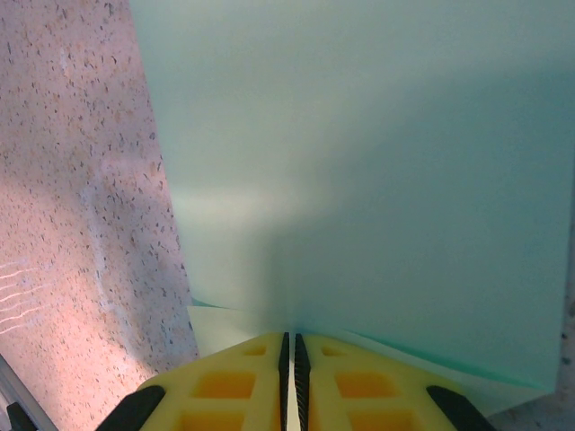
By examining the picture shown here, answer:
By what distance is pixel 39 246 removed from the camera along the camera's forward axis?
0.22 m

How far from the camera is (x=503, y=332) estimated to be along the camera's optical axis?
0.202 ft

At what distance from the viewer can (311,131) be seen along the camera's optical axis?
77 millimetres

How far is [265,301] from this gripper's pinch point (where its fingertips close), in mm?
15

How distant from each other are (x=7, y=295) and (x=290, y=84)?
36.5 cm

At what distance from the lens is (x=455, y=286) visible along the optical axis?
0.07 metres

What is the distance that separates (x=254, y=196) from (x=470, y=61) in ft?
0.18

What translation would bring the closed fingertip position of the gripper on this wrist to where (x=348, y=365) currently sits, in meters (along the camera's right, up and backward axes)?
(0.010, 0.005, 0.023)

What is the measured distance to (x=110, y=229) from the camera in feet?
0.50

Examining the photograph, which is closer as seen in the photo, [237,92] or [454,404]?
[454,404]

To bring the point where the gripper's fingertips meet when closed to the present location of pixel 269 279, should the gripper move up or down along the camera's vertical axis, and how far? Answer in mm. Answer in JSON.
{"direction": "up", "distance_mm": 18}

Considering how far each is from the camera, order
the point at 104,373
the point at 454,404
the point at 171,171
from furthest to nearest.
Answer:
the point at 104,373
the point at 171,171
the point at 454,404

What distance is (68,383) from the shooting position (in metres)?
0.25

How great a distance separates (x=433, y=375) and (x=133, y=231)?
11.7 cm

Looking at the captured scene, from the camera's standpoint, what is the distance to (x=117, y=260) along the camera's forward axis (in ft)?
0.51

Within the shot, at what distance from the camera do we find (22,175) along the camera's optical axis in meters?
0.21

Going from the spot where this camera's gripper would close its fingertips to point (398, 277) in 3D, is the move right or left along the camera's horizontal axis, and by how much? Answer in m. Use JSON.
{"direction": "right", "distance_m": 0.021}

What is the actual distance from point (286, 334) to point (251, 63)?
2.64 inches

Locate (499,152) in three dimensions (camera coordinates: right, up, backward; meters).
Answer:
(0.034, 0.011, -0.056)

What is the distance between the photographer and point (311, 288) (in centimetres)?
8.8

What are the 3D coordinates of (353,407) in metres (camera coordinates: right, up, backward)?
(0.011, -0.031, -0.057)

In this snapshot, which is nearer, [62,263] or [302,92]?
[302,92]

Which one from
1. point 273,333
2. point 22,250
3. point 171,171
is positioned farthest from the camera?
point 22,250

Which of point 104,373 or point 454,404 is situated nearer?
point 454,404

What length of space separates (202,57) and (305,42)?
0.03 m

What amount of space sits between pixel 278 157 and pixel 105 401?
20.6 cm

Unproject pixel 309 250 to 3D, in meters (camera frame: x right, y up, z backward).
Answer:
(0.005, -0.008, -0.086)
